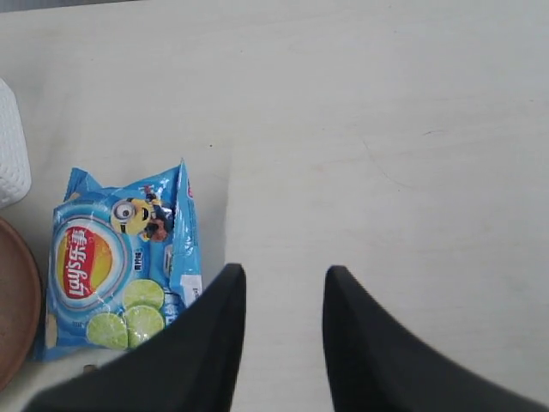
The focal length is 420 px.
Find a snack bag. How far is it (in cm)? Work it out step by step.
Position in the image: (124, 274)
Edge pixels: (113, 187), (121, 349)
Size in the image = sqrt((121 - 113)**2 + (349 - 187)**2) = 162 px
Real size ~ 9.4 cm
Depth = focal length * real size / size in the image = 420 * 9.4 / 162 = 24.4 cm
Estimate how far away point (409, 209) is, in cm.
31.7
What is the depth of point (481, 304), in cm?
28.5
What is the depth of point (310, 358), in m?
0.281
